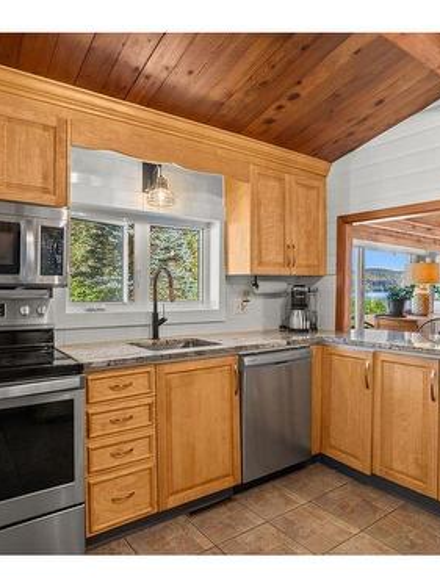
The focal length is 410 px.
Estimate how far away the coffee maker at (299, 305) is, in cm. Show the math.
Edge pixels: (300, 284), (300, 332)
Actual span ≈ 38.4 cm
Span in pixels = 332 − 284 = 48 px
Distance from the camera = focal length × actual span / span in pixels = 410 × 38.4 / 48 = 328.0 cm
